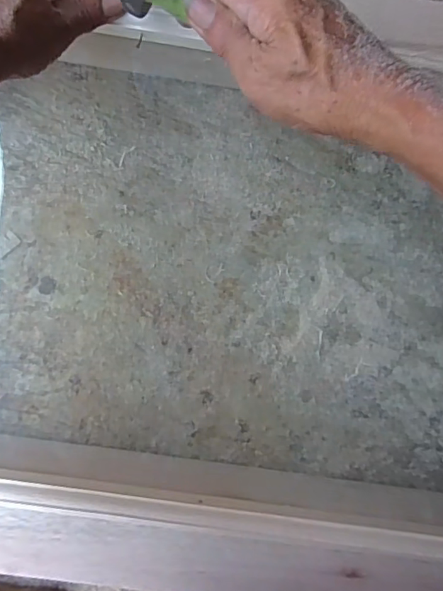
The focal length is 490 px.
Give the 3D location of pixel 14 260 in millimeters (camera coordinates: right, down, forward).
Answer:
(-189, -33, 432)

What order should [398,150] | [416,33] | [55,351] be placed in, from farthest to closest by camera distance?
[55,351]
[416,33]
[398,150]

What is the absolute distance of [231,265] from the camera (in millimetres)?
453

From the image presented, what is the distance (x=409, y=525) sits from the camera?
38.0 centimetres

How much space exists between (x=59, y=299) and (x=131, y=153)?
149 millimetres

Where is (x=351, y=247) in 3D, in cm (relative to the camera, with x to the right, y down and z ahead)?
(12.1, -4.7, 46.2)

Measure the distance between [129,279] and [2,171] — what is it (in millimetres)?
153

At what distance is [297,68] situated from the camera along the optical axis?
0.774ft

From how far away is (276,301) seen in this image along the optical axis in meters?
0.46

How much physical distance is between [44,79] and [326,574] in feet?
1.49

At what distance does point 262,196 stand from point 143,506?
0.27 metres

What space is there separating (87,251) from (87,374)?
0.11 m

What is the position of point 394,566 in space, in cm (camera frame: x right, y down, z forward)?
(11.7, 18.1, 37.0)

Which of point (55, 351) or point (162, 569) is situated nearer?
point (162, 569)

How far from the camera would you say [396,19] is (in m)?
0.33

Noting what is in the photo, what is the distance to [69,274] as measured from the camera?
439 mm

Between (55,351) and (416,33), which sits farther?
(55,351)

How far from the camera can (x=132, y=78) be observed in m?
0.43

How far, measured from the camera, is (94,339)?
447mm

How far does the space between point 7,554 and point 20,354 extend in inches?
6.35

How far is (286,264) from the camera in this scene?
45.9cm

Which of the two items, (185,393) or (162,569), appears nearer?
(162,569)

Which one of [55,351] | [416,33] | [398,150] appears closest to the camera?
[398,150]
